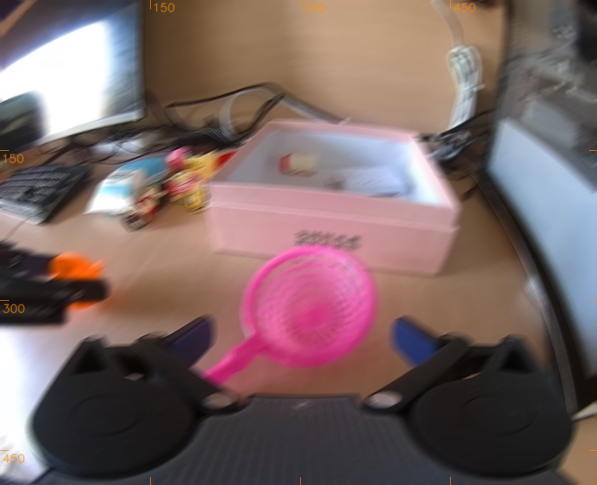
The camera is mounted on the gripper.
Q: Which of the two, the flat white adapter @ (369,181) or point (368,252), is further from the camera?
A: The flat white adapter @ (369,181), it's more distant.
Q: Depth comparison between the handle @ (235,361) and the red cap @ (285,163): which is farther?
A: the red cap
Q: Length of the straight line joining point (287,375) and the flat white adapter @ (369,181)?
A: 9.0 inches
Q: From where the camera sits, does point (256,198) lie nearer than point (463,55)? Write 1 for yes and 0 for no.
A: 1
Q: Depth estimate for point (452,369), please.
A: Depth: 2.7 inches.
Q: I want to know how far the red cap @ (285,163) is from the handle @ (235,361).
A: 10.4 inches
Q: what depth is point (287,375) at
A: It's 6.3 inches away.
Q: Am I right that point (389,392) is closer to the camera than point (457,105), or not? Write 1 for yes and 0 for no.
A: 1
